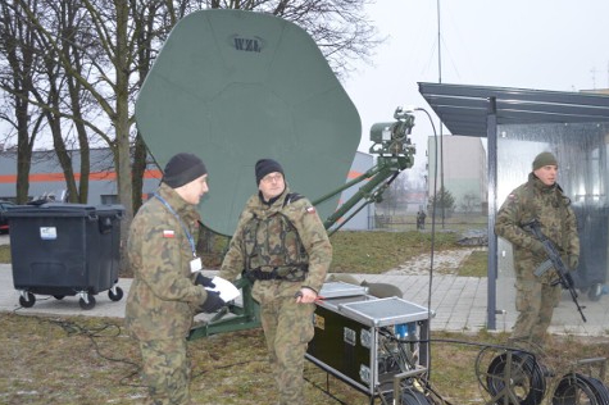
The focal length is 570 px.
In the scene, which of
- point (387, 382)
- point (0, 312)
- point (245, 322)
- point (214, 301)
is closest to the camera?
point (214, 301)

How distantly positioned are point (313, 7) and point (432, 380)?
36.7 ft

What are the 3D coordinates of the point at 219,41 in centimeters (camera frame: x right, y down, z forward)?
(-81, -155, 556)

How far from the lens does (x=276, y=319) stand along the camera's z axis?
13.4ft

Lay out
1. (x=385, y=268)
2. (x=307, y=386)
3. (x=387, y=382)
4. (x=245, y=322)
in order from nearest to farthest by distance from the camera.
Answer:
(x=387, y=382), (x=307, y=386), (x=245, y=322), (x=385, y=268)

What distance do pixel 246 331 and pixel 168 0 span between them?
26.5 ft

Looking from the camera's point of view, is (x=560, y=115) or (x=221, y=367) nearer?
(x=221, y=367)

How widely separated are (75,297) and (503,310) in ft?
21.3

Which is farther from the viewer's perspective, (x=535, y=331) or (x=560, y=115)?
(x=560, y=115)

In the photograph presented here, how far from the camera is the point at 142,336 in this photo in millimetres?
3120

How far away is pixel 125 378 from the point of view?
516 centimetres

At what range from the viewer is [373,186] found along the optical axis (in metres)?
5.39

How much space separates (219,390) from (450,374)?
2.07 metres

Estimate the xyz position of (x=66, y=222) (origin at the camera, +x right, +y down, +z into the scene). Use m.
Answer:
(-3.27, 0.28, 7.97)

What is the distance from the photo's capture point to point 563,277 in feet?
15.7

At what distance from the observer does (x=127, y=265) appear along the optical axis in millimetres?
12057

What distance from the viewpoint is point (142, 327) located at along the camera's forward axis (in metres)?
3.12

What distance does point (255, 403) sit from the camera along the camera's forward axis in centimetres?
451

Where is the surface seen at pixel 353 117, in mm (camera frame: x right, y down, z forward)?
(524, -908, 6048)

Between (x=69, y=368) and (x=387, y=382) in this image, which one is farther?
(x=69, y=368)

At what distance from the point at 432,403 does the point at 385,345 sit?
2.30ft

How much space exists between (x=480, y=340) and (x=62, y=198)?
19.9 ft

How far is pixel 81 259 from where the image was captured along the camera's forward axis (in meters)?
7.90
